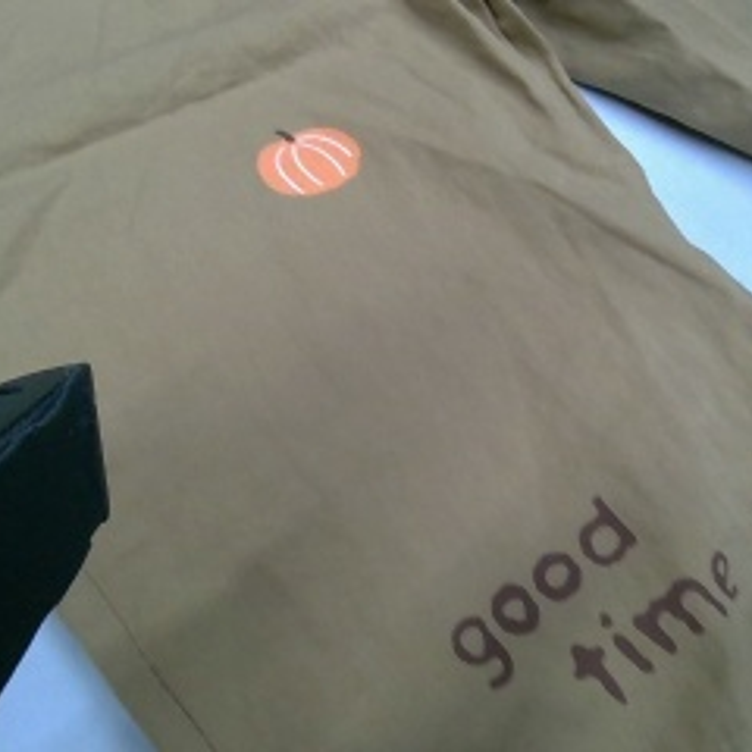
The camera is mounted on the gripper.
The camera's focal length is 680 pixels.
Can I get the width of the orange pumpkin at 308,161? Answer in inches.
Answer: It's about 1.0 in across.
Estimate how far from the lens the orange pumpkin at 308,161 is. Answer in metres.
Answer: 0.182 m or so.
